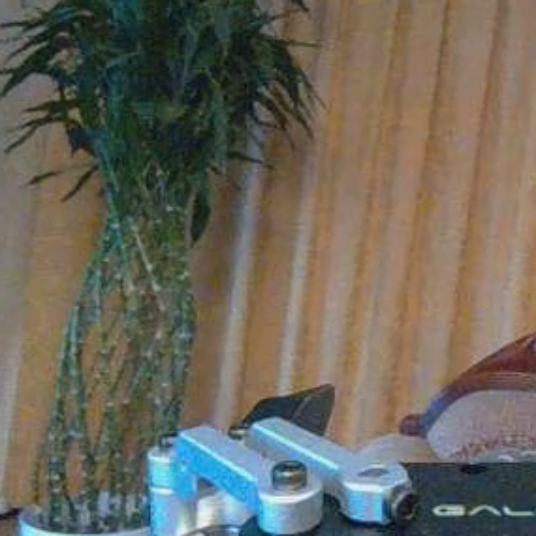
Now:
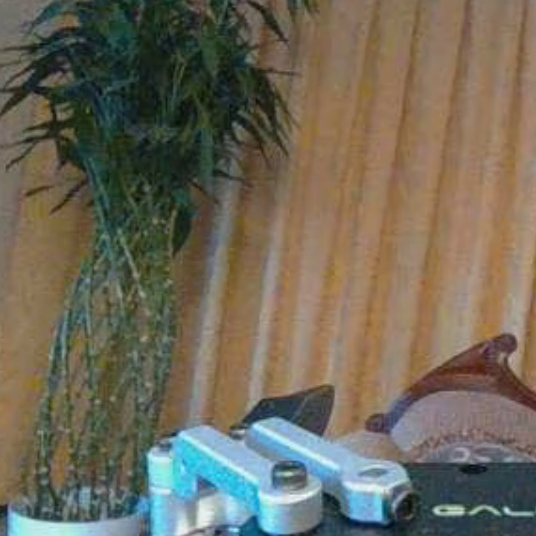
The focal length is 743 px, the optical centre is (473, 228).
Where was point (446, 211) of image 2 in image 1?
[484, 194]
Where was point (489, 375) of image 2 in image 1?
[534, 372]
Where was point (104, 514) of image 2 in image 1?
[122, 524]
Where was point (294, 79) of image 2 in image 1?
[319, 54]
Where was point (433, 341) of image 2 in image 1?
[473, 336]
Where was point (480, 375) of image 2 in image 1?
[524, 372]
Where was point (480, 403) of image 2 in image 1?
[524, 403]
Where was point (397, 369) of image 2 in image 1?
[435, 367]
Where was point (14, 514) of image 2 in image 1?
[26, 525]
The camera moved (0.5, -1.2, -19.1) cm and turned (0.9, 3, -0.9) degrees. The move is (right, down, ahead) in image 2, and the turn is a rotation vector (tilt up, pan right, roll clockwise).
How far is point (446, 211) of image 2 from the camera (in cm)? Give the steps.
Same point in image 1: (484, 194)
Lens distortion: small
Without the rotation = (484, 194) rotated by (-0.9, -3, 0.9) degrees = (446, 206)
Shift in y = 206 - 211 = -5 px, too small to triangulate
Estimated depth ≈ 259.0 cm
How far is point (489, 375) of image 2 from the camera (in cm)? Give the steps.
Same point in image 1: (534, 372)
Lens distortion: small
Without the rotation = (534, 372) rotated by (-0.9, -3, 0.9) degrees = (493, 384)
Shift in y = 384 - 375 = 9 px, too small to triangulate
Estimated depth ≈ 200.2 cm
